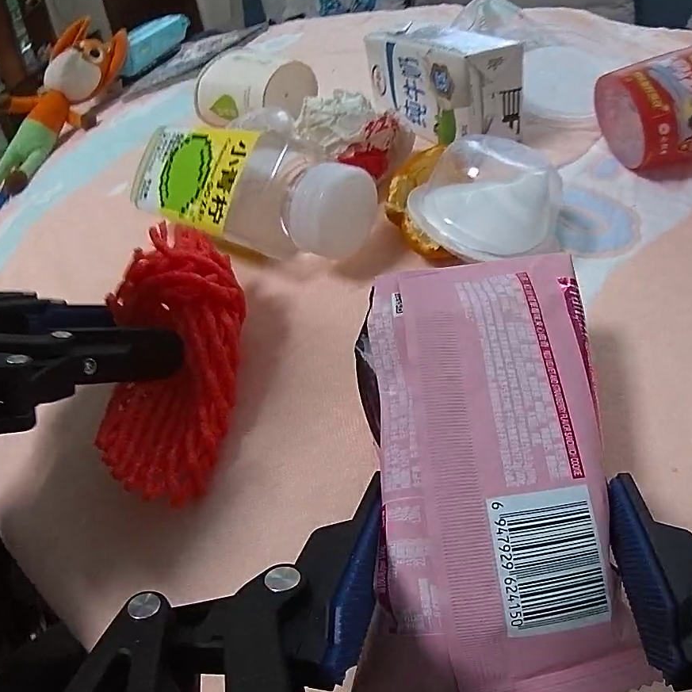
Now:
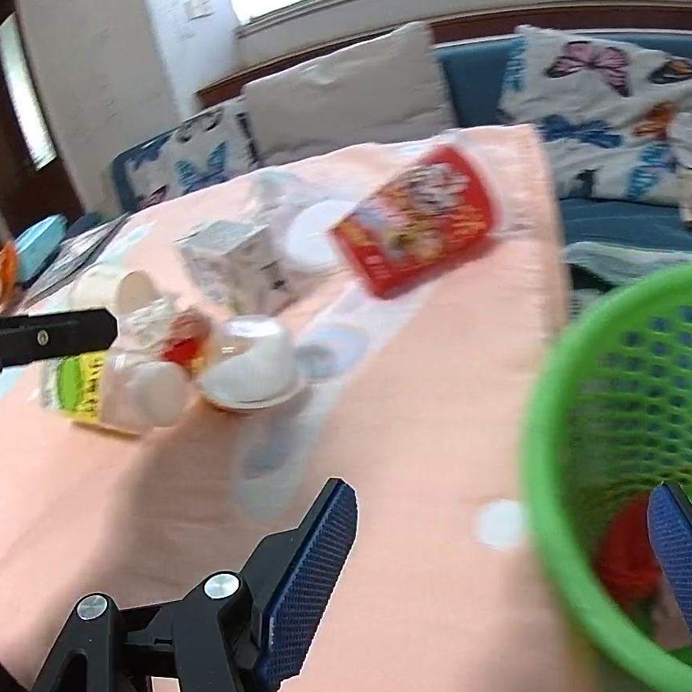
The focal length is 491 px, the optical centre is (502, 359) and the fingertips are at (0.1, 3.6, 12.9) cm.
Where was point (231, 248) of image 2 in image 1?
[472, 53]
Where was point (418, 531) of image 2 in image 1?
out of view
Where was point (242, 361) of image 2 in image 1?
[486, 193]
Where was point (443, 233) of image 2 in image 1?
out of view
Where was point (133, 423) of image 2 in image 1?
[275, 244]
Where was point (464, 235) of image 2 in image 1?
out of view
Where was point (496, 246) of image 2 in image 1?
out of view
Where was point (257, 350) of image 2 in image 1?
[513, 185]
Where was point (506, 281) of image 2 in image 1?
out of view
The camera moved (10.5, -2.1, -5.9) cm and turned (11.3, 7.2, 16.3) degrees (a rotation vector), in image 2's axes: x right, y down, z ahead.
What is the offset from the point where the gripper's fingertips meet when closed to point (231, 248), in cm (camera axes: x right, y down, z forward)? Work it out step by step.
In image 1: (472, 53)
Lens distortion: too large to triangulate
Depth by eye: about 28.9 cm
Right of the camera: about -18.3 cm
Down from the camera: about -7.5 cm
Offset = (right, down, depth) - fingertips = (-18.3, -7.5, 28.9) - (0.1, 3.6, 12.9) = (-18.4, -11.1, 16.0) cm
Would the fingertips close on that exact spot? no
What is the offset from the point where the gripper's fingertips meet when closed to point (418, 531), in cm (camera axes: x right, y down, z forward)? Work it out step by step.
In image 1: out of view, so can't triangulate
Depth by eye: about 19.7 cm
Right of the camera: about -3.5 cm
Down from the camera: about 7.3 cm
Offset = (right, down, depth) - fingertips = (-3.5, 7.3, 19.7) - (0.1, 3.6, 12.9) = (-3.6, 3.7, 6.8) cm
Would the fingertips close on that exact spot? no
